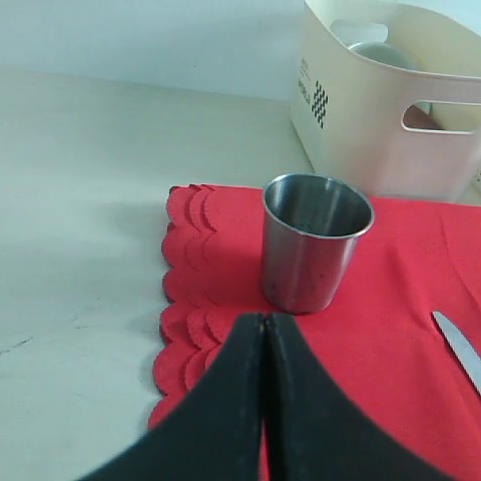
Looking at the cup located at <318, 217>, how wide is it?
62 millimetres

